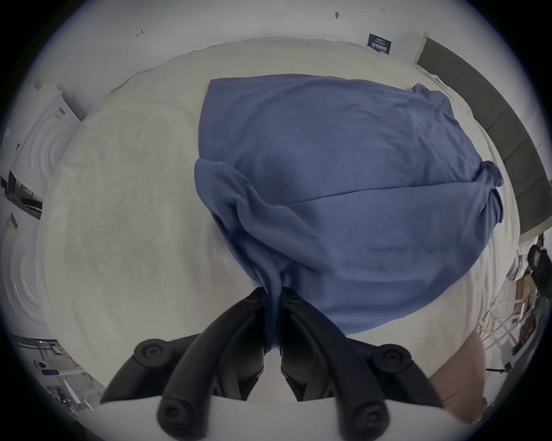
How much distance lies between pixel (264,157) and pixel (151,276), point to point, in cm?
15.6cm
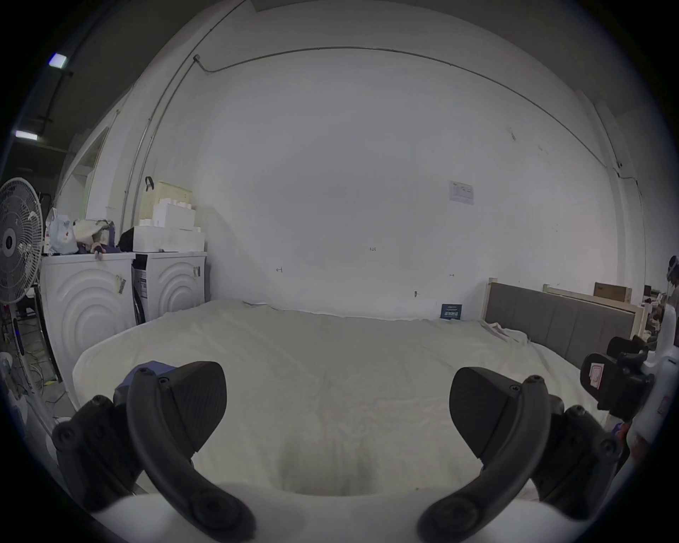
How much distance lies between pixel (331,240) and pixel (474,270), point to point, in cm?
110.4cm
